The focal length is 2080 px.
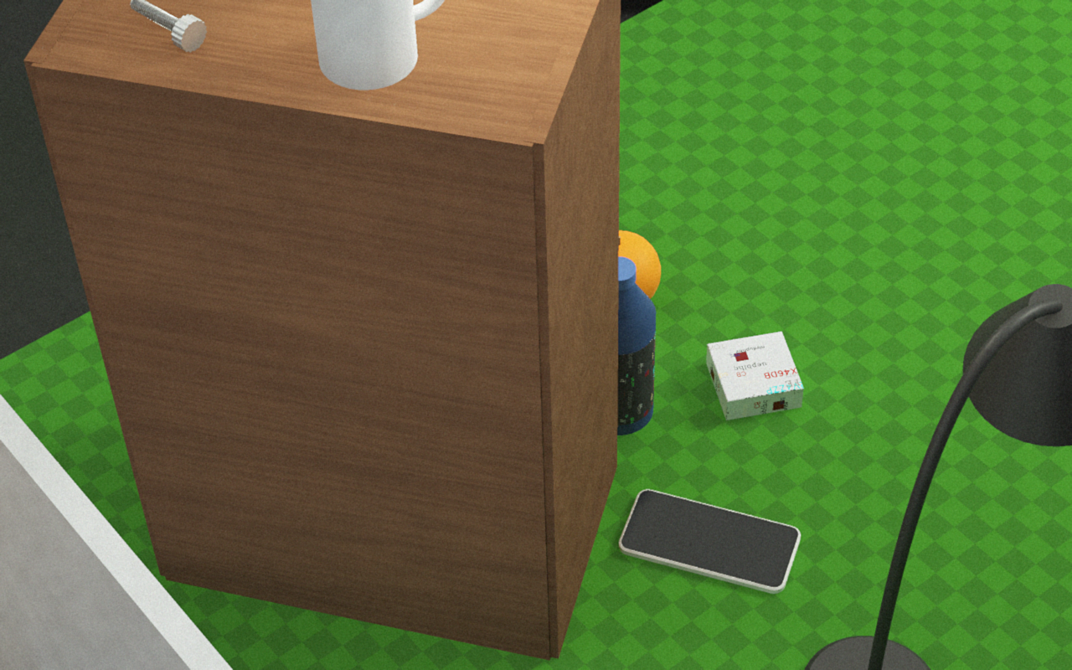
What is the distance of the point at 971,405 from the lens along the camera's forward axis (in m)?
1.99

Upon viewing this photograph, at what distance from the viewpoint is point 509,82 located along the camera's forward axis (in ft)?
4.63

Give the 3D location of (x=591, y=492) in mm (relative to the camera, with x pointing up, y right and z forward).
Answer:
(-138, 49, 1828)

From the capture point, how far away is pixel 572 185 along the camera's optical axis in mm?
1491

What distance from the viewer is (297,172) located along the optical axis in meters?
1.44

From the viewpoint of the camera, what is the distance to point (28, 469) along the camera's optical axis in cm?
141.3

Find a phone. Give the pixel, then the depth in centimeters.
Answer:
[710, 541], 188.1 centimeters

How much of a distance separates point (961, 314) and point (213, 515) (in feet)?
2.55

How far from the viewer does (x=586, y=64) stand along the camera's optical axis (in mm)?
1464

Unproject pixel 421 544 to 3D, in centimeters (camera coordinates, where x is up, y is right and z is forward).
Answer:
(-17.4, -9.5, 173.2)

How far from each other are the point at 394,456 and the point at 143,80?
38.7 cm

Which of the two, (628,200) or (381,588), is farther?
(628,200)

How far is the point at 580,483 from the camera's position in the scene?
1.76 meters

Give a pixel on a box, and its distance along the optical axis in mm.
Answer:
(754, 375), 1987 mm

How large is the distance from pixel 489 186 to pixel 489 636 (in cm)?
54.0

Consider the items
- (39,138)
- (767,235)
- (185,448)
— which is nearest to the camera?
(185,448)

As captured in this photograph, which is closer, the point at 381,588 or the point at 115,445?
the point at 381,588

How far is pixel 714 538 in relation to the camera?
1.88 metres

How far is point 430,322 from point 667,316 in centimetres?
59.7
